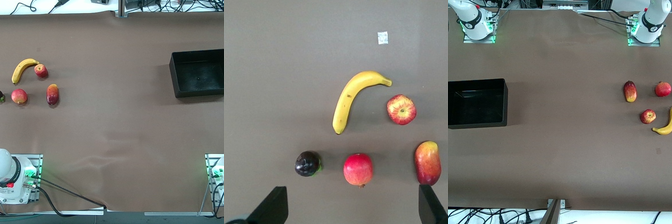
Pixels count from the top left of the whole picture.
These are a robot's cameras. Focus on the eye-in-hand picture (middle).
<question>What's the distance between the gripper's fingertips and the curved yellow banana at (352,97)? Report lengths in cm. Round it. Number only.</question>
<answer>39</answer>
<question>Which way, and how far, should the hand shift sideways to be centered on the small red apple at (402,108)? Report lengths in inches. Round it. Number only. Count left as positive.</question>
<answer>-3</answer>
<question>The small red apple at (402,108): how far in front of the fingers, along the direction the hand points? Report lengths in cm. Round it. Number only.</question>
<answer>36</answer>
